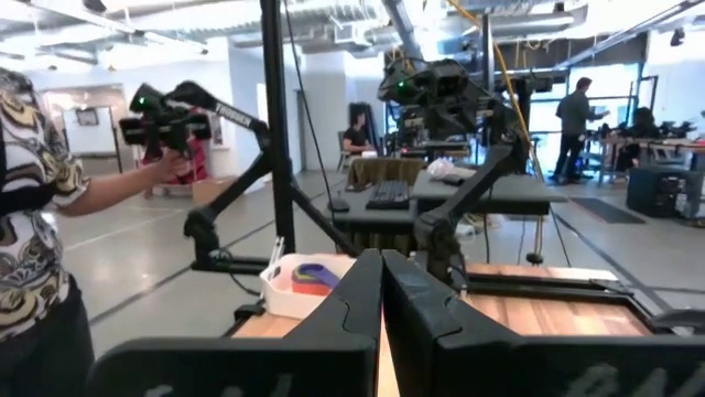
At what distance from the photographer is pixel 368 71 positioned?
5504mm

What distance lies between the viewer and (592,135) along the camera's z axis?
17.338 feet

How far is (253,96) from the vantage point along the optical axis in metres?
5.681

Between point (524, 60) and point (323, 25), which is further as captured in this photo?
point (524, 60)

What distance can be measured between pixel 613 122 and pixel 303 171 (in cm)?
469.6

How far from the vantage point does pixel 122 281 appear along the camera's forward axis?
289.4 cm

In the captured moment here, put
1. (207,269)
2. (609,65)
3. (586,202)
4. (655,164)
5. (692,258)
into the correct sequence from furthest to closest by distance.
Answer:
(609,65) → (586,202) → (655,164) → (692,258) → (207,269)

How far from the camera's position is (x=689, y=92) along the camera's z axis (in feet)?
16.641

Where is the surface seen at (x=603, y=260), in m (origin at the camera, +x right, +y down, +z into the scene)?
(2.148, 0.504, 2.997)

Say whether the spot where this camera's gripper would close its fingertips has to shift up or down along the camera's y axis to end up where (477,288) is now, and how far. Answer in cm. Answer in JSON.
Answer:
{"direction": "down", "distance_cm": 17.1}

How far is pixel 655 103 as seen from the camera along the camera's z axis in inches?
204.40

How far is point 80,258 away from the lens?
3.420 meters

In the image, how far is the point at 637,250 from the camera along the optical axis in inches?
124.82

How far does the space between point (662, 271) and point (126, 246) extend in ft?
16.061

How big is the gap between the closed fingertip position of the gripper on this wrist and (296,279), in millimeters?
651

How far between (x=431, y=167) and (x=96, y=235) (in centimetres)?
428.8

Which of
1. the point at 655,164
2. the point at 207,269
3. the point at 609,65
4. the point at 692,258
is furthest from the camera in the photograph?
the point at 609,65

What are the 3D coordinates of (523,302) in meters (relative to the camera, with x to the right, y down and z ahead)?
(0.357, 0.207, 0.727)

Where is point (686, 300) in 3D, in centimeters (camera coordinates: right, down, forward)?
(224.0, 65.8, 235.4)

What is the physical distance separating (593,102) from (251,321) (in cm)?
621.8

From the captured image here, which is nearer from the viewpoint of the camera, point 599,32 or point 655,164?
point 655,164

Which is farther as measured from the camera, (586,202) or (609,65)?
(609,65)

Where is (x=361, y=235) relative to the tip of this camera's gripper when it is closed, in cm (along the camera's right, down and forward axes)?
(3.1, 9.6, 109.3)

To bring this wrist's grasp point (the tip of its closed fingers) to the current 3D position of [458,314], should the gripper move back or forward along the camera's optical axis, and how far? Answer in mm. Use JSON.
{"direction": "back", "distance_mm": 43}

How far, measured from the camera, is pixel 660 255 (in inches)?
120.93

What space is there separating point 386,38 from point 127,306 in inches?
187.21

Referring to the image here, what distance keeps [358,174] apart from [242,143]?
4.139 meters
